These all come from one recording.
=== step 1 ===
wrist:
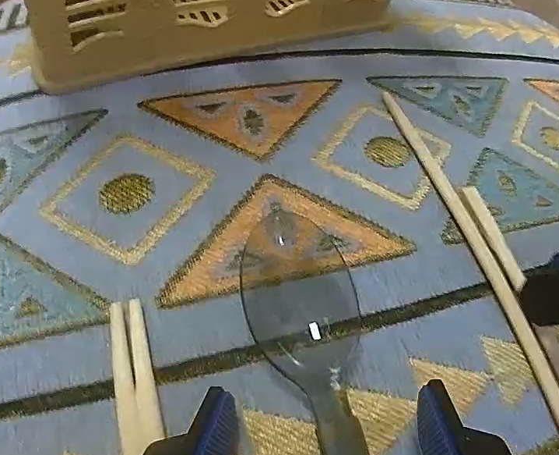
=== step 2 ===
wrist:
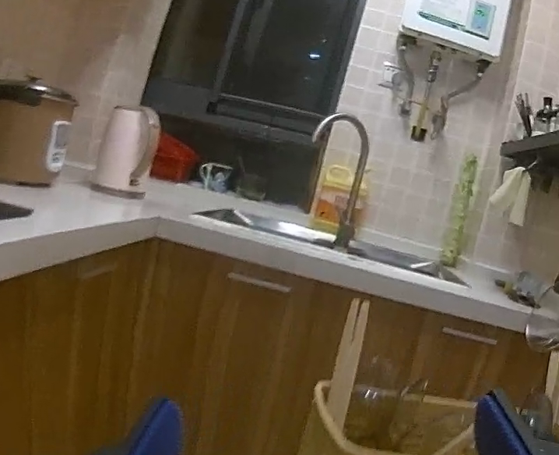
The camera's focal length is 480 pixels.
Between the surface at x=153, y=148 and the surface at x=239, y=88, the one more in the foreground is the surface at x=153, y=148.
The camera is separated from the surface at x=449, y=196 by 157.9 cm.
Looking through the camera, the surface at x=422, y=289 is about 103.3 cm away.
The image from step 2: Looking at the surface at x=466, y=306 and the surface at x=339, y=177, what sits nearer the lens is the surface at x=466, y=306.
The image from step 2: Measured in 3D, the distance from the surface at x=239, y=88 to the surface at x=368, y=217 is 65.9 cm.
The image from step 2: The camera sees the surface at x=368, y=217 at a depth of 162.0 cm.
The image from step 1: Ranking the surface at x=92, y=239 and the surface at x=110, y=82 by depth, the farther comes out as the surface at x=110, y=82.
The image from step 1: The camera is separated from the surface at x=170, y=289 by 14.6 cm.
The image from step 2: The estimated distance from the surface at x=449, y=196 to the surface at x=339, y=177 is 39.2 cm.
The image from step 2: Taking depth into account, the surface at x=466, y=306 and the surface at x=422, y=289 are 11.4 cm apart.
